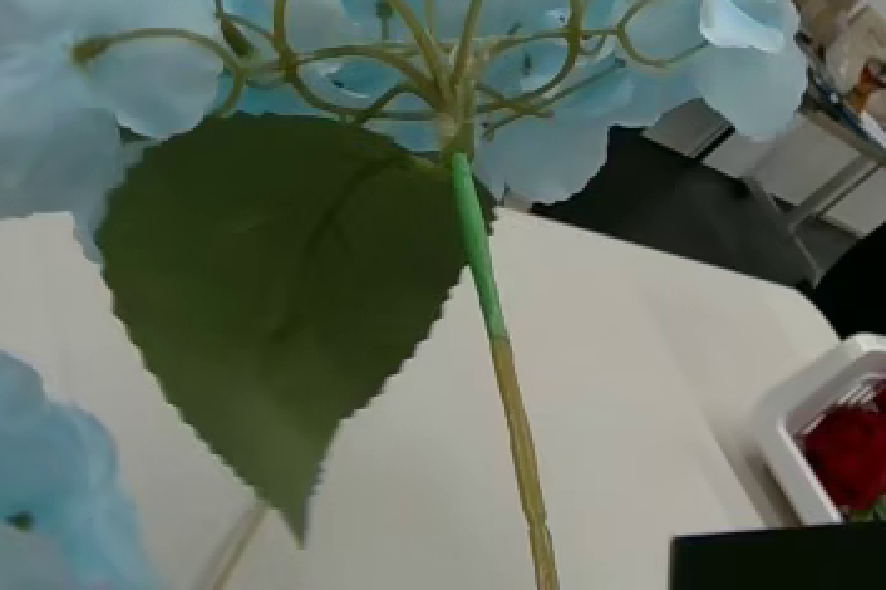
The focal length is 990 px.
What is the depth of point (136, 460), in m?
0.351
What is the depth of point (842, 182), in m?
3.988
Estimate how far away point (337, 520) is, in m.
0.400
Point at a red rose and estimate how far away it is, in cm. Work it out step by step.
Pixel: (857, 458)
Edge pixels: (829, 415), (880, 492)
Apparent size = sqrt((880 - 829)^2 + (492 - 415)^2) = 92 px
Real size ≈ 6.7 cm
Depth = focal length * real size / apparent size = 990 * 6.7 / 92 = 72.1 cm
